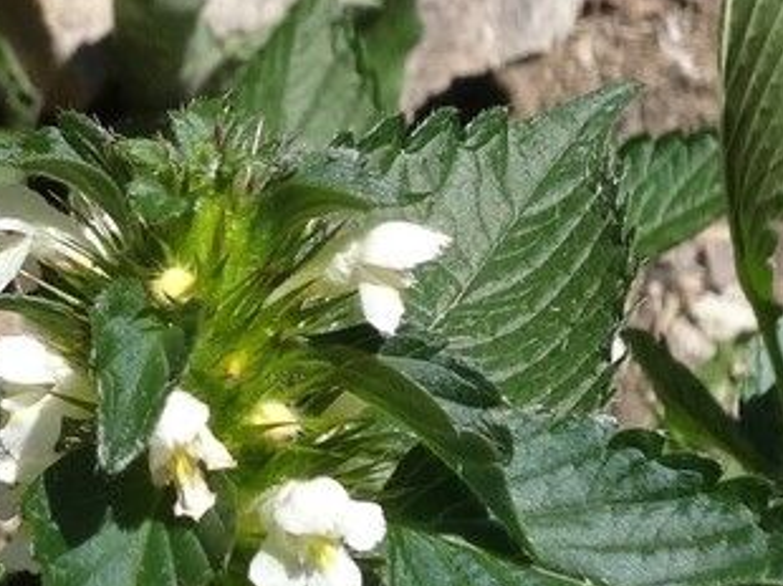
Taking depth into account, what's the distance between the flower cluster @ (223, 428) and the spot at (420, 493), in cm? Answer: 2.7cm
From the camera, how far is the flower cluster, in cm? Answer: 41.4cm
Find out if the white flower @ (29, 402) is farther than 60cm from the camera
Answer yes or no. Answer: No
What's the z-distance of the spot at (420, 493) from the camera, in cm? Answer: 41.9cm
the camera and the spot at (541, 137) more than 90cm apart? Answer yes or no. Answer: No
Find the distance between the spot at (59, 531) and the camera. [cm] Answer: 39.3cm
